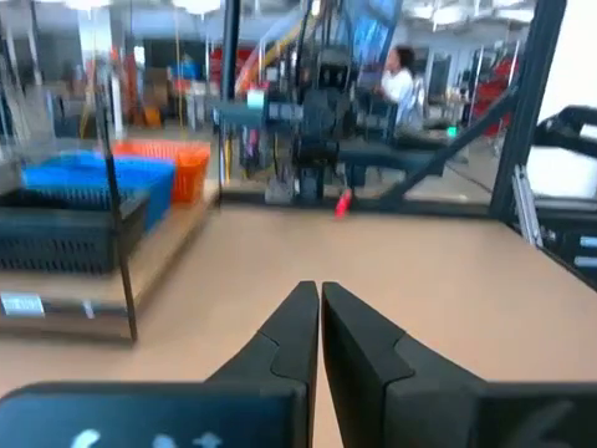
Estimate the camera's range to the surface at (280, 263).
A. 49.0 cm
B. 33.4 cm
A
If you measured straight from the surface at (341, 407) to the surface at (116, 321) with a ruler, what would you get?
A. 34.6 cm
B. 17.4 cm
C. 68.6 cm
A
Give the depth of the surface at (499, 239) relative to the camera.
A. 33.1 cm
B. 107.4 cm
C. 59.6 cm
C
